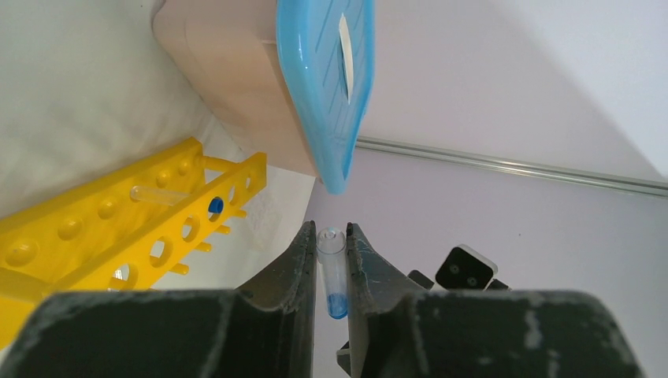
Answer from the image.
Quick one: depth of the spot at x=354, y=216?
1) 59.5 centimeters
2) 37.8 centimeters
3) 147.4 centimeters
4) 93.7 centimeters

4

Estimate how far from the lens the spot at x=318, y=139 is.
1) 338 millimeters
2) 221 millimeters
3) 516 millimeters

1

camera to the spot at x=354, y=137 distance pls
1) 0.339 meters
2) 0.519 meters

2

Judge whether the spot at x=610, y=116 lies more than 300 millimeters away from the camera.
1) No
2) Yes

2

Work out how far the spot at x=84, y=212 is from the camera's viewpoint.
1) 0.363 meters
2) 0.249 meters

2

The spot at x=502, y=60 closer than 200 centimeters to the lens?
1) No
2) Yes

2

